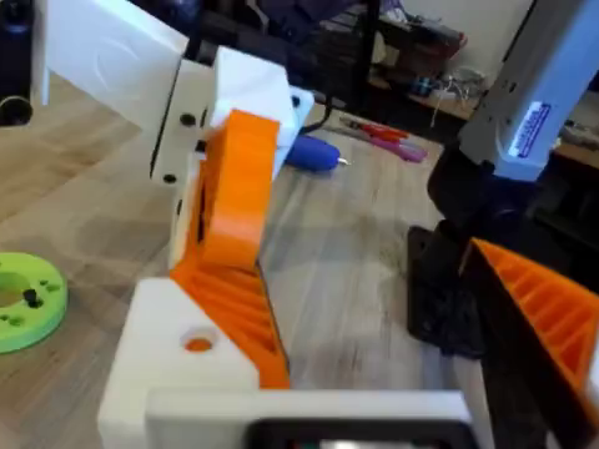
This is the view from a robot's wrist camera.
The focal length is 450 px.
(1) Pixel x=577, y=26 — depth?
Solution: 353 millimetres.
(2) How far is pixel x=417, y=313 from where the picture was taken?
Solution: 450 millimetres.
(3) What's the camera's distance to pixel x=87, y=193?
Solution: 466 millimetres.
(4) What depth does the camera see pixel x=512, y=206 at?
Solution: 421 millimetres.
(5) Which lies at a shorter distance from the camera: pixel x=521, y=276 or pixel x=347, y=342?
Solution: Pixel x=521, y=276.
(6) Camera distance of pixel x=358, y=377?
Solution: 372 millimetres.
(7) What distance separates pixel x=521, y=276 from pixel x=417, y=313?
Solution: 315 millimetres.
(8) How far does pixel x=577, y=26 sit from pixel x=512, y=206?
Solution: 146 millimetres.
